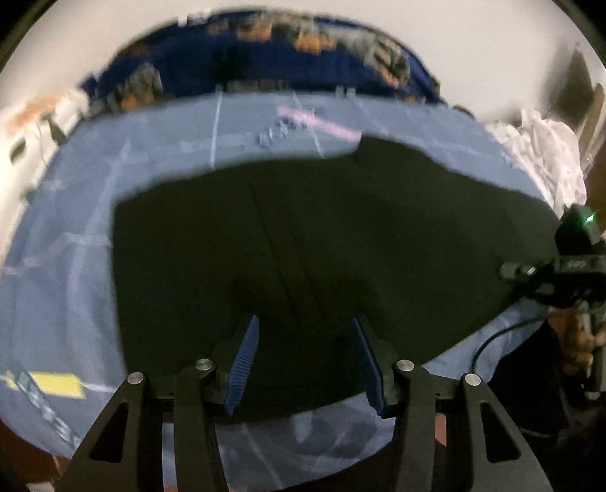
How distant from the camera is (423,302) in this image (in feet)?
0.521

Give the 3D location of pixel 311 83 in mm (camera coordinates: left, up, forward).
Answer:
(-15, 295, 357)

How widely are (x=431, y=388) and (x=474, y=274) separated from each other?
0.176 m

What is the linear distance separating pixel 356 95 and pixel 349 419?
51.2cm

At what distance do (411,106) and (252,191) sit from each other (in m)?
0.488

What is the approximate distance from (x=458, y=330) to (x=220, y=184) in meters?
0.229

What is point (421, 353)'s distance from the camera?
0.142m

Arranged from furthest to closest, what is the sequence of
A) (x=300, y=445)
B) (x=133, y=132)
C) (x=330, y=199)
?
(x=133, y=132)
(x=330, y=199)
(x=300, y=445)

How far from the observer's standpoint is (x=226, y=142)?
250 mm

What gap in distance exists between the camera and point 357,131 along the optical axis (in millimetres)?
309

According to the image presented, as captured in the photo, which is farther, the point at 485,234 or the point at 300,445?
the point at 485,234

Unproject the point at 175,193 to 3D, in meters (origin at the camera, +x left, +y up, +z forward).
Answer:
(0.105, 0.044, 0.172)

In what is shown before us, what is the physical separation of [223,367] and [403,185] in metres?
0.229

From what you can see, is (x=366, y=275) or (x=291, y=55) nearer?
(x=366, y=275)

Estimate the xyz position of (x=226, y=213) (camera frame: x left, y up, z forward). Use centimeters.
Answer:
(5.6, 2.4, 16.7)

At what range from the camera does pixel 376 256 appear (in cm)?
17.1

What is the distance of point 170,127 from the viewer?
0.852ft

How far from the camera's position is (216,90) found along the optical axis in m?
0.320

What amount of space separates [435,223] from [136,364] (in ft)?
0.879

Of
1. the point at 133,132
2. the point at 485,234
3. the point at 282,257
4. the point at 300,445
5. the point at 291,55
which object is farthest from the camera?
the point at 291,55

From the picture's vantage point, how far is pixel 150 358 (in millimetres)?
111

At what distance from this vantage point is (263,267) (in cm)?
15.1

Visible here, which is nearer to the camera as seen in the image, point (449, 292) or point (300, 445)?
point (300, 445)
